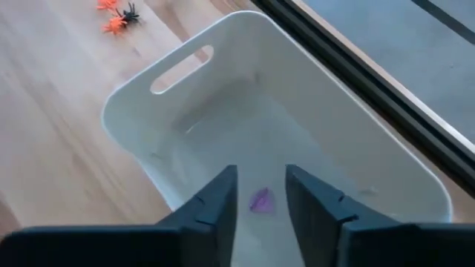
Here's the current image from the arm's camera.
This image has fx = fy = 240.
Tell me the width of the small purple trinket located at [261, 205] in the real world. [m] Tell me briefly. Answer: Width-wise, the small purple trinket located at [261, 205] comes in at 0.021 metres.
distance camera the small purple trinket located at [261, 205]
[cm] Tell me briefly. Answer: The range from the camera to the small purple trinket located at [261, 205] is 21.4 centimetres.
